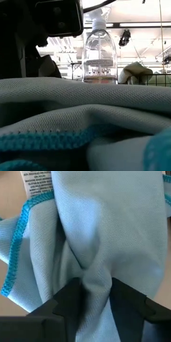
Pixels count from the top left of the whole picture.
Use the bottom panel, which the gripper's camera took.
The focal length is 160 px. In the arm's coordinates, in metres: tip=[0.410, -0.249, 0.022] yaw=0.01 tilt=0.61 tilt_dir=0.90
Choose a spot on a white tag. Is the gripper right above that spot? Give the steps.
White tag: pixel (38, 178)
Spot straight below the gripper: (95, 284)
Offset right in the picture ≈ -0.039 m
Offset up in the picture ≈ 0.073 m
Picture right, in the arm's axes = (cos(yaw), sin(yaw)) = (cos(0.01), sin(0.01)) = (1.000, 0.010)
Picture up, in the arm's axes = (-sin(yaw), cos(yaw)) = (-0.010, 1.000)
Move = offset right · picture right + offset up · picture up = -0.039 · (1.000, 0.010) + 0.073 · (-0.010, 1.000) = (-0.040, 0.073) m
New position = tip + move = (0.410, -0.249) + (-0.040, 0.073) = (0.370, -0.176) m
Length of the move = √((-0.040)² + 0.073²) = 0.083 m
Lined up (within 0.02 m)? 0.083 ≥ 0.02, so no
